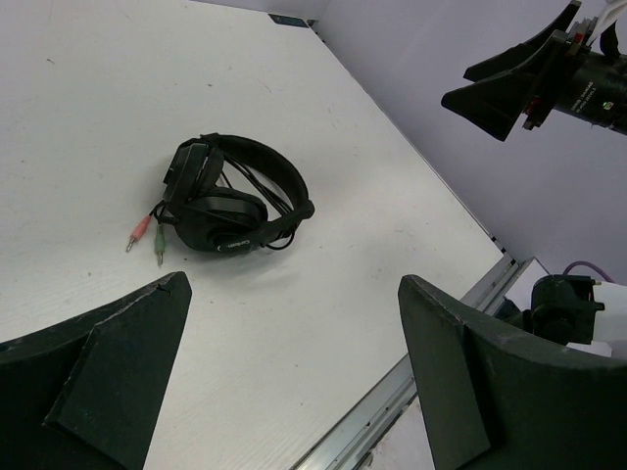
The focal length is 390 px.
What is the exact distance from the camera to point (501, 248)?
2.609 ft

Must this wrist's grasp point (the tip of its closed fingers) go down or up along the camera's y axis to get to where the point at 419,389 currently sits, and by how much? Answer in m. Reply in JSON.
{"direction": "down", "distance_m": 0.032}

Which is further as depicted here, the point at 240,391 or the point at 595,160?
the point at 595,160

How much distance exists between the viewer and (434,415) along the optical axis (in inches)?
4.28

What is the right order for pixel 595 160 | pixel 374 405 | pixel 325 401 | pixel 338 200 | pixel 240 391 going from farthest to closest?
pixel 595 160, pixel 338 200, pixel 374 405, pixel 325 401, pixel 240 391

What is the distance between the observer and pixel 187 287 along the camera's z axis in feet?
0.494

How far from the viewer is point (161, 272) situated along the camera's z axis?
1.263ft

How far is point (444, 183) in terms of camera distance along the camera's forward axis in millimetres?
791

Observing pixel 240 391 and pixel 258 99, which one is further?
pixel 258 99

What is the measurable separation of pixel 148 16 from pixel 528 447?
2.384ft

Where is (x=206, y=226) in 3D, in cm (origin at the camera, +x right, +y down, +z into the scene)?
(-9.9, -1.2, 38.3)

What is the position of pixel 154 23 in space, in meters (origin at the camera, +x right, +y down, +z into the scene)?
(-0.241, -0.342, 0.604)

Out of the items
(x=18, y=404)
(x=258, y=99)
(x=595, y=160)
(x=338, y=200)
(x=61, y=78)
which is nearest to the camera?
(x=18, y=404)

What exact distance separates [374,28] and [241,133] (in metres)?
0.504

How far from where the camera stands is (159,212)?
1.375ft

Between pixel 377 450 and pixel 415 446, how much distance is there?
5.2cm

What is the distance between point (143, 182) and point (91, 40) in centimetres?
24.4

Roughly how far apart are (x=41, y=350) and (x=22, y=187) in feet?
1.207

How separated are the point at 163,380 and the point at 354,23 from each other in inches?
37.55

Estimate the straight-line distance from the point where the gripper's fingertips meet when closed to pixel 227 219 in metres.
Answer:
0.247

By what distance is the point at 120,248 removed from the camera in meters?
0.377

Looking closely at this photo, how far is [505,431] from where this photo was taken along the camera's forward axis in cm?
7.0

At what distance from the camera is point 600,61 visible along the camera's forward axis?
0.347 m

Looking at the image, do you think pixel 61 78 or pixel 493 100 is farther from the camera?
pixel 61 78

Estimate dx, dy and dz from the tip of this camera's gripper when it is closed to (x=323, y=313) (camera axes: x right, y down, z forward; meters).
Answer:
(0.026, 0.072, 0.308)

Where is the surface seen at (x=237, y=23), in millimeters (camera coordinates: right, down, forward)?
(-132, -415, 733)

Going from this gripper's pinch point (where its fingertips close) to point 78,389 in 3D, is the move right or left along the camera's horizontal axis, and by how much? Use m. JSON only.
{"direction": "left", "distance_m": 0.042}
